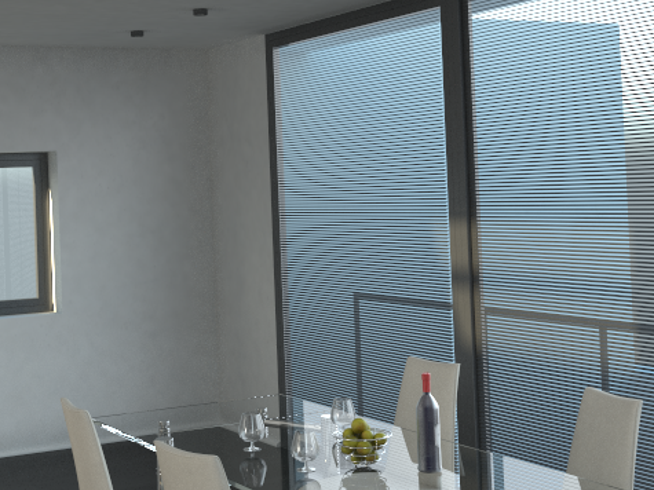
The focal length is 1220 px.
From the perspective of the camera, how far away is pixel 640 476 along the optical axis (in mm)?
5323

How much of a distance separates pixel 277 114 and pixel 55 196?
1646mm

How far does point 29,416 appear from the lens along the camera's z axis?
8076 millimetres

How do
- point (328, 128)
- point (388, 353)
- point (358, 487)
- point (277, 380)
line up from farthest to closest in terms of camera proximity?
point (277, 380) → point (328, 128) → point (388, 353) → point (358, 487)

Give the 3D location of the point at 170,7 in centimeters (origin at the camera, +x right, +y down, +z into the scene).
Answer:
(-85, -129, 653)

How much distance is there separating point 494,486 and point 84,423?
1385 mm

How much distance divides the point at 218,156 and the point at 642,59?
4.01 meters

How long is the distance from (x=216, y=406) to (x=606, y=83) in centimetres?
221

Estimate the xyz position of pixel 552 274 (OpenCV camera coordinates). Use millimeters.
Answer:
(1022, 130, 5684)

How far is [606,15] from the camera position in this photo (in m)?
5.27

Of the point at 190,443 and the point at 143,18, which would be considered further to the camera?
the point at 143,18

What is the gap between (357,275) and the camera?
281 inches

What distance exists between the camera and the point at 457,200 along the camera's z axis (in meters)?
6.26

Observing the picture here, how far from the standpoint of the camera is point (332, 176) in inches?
288

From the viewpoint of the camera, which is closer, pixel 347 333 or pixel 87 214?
pixel 347 333

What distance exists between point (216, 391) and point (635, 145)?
4.37m

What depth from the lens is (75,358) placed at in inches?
324

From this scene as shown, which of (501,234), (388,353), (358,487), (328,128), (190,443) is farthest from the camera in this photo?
(328,128)

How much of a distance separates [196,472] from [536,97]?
291 cm

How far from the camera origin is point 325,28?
7248mm

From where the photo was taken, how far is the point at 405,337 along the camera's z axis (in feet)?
22.1

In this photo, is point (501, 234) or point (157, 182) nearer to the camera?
point (501, 234)

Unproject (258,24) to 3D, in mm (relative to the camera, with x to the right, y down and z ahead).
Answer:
(-419, -1349, 7378)
